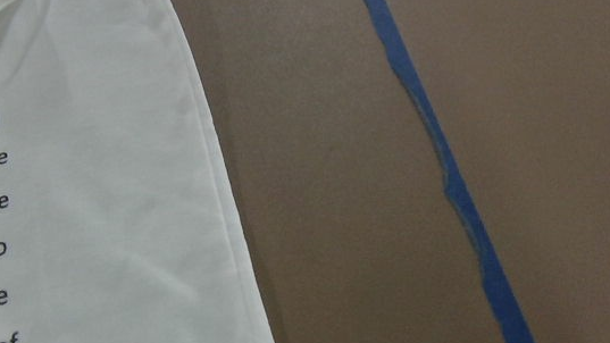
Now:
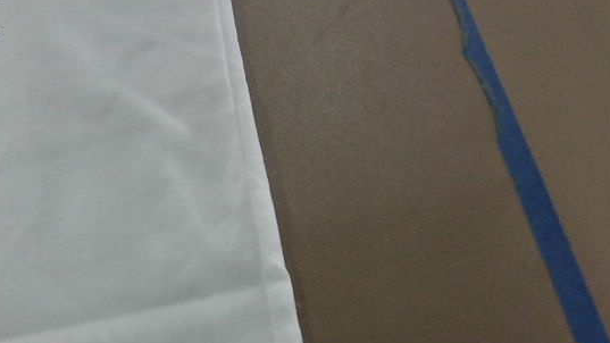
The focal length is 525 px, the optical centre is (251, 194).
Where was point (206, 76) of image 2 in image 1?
[206, 236]
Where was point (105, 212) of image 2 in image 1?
out of view
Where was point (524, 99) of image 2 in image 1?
[504, 238]
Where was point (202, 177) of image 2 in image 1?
out of view
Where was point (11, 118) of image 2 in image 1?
[33, 291]
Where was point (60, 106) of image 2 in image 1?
[76, 276]
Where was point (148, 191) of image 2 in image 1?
out of view
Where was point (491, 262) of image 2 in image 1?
out of view
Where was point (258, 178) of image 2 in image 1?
[265, 341]
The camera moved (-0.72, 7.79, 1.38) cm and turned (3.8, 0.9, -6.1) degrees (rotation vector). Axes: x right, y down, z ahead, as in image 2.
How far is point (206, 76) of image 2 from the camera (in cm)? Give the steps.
In image 1: (206, 236)
Lens distortion: small
Without the rotation = (206, 236) rotated by (-3.8, -0.9, 6.1) degrees = (191, 266)
Shift in y = 266 - 76 = 190 px
Pixels from centre = 266 - 194 = 72 px
Depth = (focal length * move down - pixels from centre * move ahead) / shift = (525 * 7.79 - 72 * 1.38) / 190 = (4089.75 - 99.36) / 190 = 3990.39 / 190 = 21.0 cm
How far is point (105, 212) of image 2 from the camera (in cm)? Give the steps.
In image 1: out of view, so can't triangulate
Estimated depth ~ 19.2 cm
